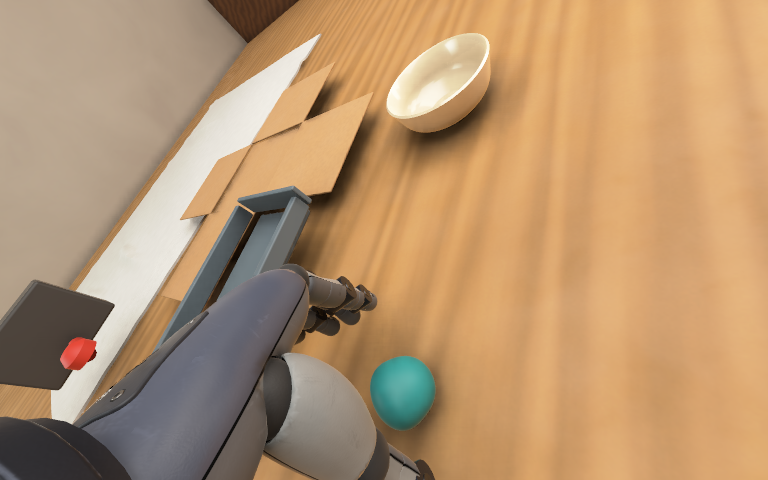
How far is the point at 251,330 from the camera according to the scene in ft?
0.302

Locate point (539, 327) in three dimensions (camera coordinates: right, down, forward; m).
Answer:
(0.091, 0.051, 0.180)

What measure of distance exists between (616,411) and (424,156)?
25.1 cm

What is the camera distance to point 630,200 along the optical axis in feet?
0.610

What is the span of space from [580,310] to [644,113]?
0.479 feet

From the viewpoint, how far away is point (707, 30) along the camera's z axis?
0.211m

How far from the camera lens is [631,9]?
25.9cm

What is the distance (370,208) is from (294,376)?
0.819ft

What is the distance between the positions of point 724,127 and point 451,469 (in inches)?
9.81

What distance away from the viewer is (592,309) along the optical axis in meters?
0.170

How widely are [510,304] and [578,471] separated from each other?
86 mm

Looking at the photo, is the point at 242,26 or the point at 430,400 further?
the point at 242,26

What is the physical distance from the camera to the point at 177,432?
0.062 m

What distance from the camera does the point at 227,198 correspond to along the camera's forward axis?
0.529 metres

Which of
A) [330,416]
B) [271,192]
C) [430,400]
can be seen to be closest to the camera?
[330,416]

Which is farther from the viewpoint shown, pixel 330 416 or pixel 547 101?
pixel 547 101

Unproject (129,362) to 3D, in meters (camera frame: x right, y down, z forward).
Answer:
(-0.402, 0.193, 0.484)

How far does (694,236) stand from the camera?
0.160 m

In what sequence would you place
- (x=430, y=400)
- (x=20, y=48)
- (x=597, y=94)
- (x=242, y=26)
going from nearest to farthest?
1. (x=430, y=400)
2. (x=597, y=94)
3. (x=20, y=48)
4. (x=242, y=26)

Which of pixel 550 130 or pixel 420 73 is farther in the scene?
pixel 420 73

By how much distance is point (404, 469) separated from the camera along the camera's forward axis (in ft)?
0.386

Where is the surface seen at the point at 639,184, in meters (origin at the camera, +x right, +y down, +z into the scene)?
(0.156, -0.034, 0.188)

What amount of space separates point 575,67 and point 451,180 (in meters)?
0.139
